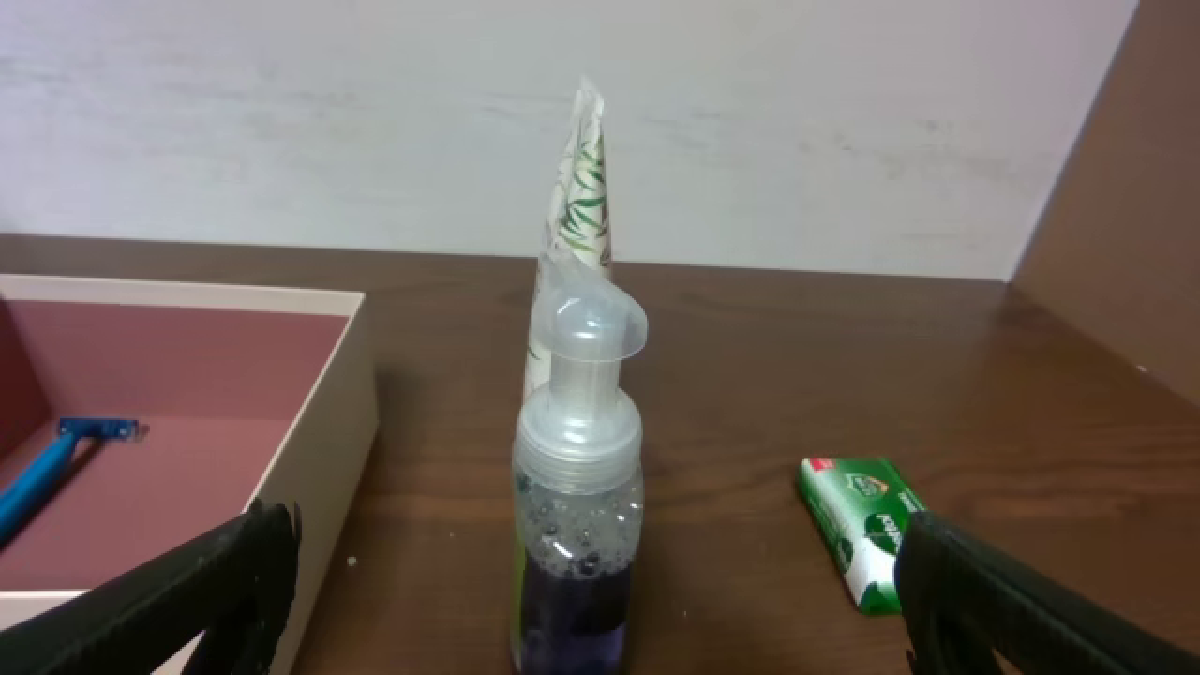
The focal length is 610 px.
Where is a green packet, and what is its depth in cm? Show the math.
Pixel: (859, 497)
Edges: (827, 547), (920, 502)
Size in the image = √((920 − 827)² + (547 − 502)²) = 103 px
True size ≈ 5.4 cm
Depth = focal length × true size / size in the image = 610 × 5.4 / 103 = 32.0 cm
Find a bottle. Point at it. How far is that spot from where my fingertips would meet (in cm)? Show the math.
Where the fingertips would meet: pixel (593, 558), depth ≈ 9.5 cm
Bottle: pixel (576, 449), depth ≈ 18.4 cm
Ahead = object depth − fingertip depth = 18.4 − 9.5 = 8.9 cm
Right of the fingertips ≈ -0.5 cm
Down from the fingertips ≈ 0.0 cm
Total distance = √(ahead² + right² + down²) = √(8.9² + (-0.5)² + 0.0²) = 8.9 cm
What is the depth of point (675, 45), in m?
0.519
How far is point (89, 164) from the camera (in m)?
0.534
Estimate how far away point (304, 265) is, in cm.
56.1
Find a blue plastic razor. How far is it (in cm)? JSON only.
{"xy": [30, 490], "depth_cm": 29.5}
